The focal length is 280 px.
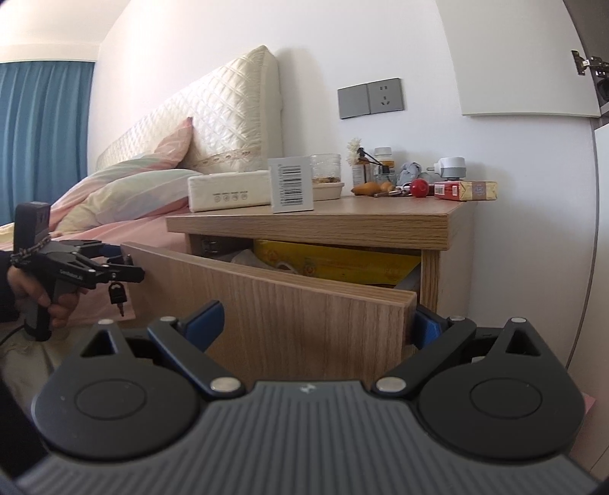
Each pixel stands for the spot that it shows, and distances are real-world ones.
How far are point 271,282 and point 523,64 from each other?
654mm

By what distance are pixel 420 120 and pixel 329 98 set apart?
0.833 ft

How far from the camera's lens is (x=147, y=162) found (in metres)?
0.685

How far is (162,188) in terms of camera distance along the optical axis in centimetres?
53.8

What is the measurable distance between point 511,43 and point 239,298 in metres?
0.690

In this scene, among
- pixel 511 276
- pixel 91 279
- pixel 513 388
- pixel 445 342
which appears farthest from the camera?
pixel 511 276

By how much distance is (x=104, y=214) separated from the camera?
1.564 ft

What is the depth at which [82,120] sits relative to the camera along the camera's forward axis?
2.104 m

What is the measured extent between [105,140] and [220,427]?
8.366 ft

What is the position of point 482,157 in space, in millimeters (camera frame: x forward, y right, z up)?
(511, 370, 168)

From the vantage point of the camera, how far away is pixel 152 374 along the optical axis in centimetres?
5.4

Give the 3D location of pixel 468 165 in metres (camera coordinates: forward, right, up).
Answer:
(0.532, 0.345, 0.153)

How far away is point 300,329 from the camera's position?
0.437ft

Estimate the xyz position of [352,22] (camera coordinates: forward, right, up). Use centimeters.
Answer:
(59.9, 11.6, 57.4)

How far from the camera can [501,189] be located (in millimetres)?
498

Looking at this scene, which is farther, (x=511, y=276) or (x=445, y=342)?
(x=511, y=276)

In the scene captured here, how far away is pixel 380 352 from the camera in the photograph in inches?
4.35

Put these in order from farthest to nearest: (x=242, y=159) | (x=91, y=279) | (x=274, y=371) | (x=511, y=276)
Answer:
(x=242, y=159)
(x=511, y=276)
(x=91, y=279)
(x=274, y=371)

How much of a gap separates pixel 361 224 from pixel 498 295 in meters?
0.532

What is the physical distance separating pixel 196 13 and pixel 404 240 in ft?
4.601

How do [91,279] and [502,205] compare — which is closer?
[91,279]

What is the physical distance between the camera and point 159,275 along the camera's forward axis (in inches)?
9.85

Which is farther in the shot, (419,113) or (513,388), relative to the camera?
(419,113)
